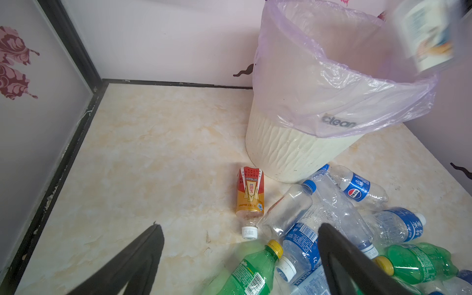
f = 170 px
Query: Should the yellow cap near 382,261 be moved right or left so that it lands in the horizontal middle of the photo?
Result: left
Query: Which way do we move the green bottle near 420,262 to line it up with the gripper, right or left in the photo?
Result: left
Query: I need the gripper to get away from the green bottle. In the image, should it go down or up?
Result: up
